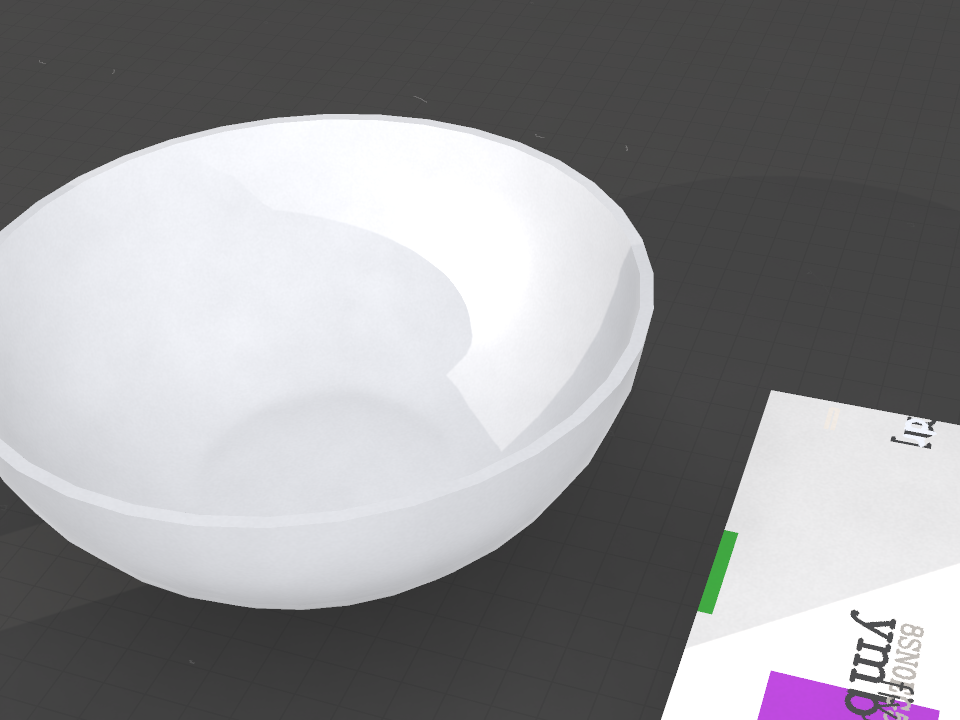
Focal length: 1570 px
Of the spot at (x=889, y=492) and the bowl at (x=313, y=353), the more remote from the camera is the bowl at (x=313, y=353).
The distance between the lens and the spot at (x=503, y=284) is 40.8 centimeters.
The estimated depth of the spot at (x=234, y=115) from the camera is 54.1 centimeters.
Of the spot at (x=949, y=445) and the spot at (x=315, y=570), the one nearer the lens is the spot at (x=315, y=570).
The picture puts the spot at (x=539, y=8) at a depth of 60.0 centimeters.
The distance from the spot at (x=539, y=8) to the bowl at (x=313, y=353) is 23.3 centimeters.
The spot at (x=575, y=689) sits 33.5 centimeters from the camera.
